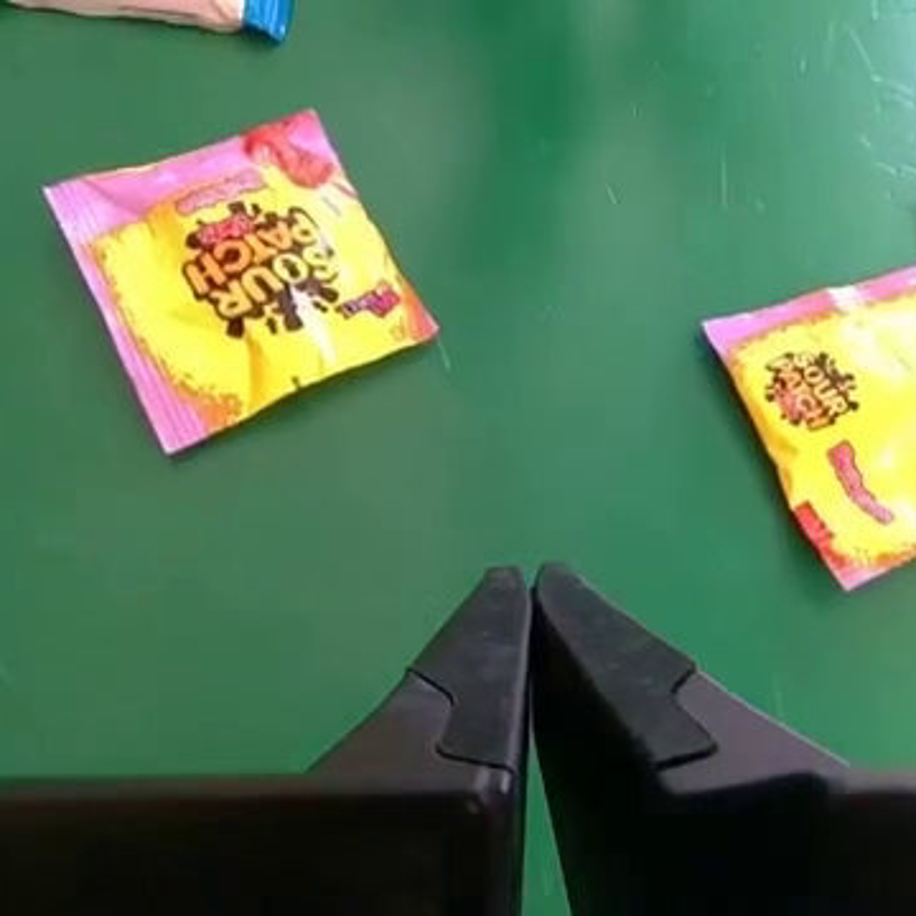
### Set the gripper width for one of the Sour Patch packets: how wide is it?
7.5 cm

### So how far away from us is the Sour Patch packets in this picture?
20.8 cm

